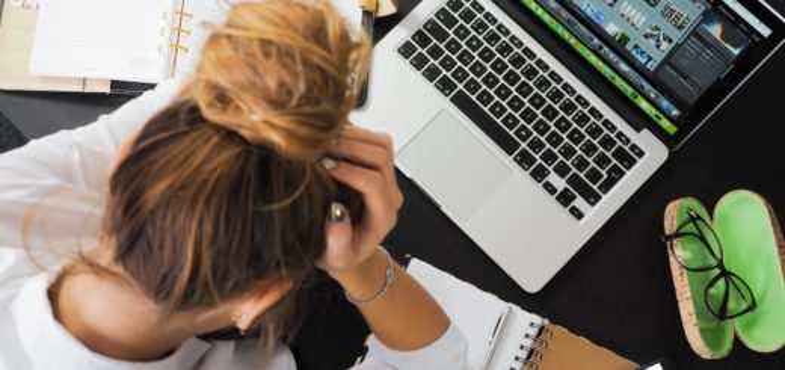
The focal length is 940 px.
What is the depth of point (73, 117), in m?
1.009
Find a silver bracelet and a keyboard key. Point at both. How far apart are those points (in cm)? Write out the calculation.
Silver bracelet: pixel (381, 290), depth ≈ 91.4 cm
Keyboard key: pixel (485, 123), depth ≈ 104.4 cm
Gap in the image plane ≈ 20.7 cm
Depth gap = 104.4 − 91.4 = 13.0 cm
Distance = √(gap in the image plane² + depth gap²) = √(20.7² + 13.0²) = 24.4 cm
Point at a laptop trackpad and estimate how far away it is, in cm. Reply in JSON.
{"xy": [453, 165], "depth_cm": 103.6}
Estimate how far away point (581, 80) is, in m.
1.062
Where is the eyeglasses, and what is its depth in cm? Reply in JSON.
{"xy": [707, 260], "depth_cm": 102.5}
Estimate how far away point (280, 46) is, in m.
0.652
